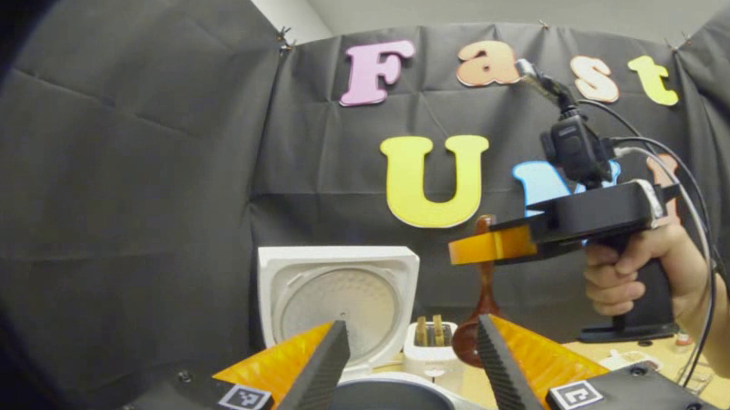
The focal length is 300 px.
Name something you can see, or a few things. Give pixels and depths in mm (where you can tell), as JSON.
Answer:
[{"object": "clear glass", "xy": [693, 378]}, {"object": "wooden spoon", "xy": [481, 301]}, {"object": "white chopstick holder", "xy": [432, 356], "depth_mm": 514}]

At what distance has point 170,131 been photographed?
0.676 metres

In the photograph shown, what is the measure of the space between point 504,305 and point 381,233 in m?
0.470

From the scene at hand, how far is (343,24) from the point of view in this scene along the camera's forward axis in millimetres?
2400

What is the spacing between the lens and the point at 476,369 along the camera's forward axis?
67.7 centimetres

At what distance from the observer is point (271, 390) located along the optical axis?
84mm

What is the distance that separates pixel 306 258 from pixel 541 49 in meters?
1.212

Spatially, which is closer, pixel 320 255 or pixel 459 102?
pixel 320 255

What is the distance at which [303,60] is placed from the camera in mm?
1148

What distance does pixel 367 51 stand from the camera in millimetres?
1071

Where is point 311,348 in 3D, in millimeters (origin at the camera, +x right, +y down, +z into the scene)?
(-28, 79, 124)

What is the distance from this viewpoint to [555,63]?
0.825 m

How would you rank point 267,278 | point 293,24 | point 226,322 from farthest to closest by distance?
point 293,24
point 226,322
point 267,278

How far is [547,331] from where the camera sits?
0.713m

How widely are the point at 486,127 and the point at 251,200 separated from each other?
2.887 ft

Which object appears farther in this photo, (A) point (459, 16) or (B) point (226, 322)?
(A) point (459, 16)

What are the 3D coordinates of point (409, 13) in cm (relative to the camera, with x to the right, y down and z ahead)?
(33.5, -201.8, 211.8)

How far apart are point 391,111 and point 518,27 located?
2.423 ft
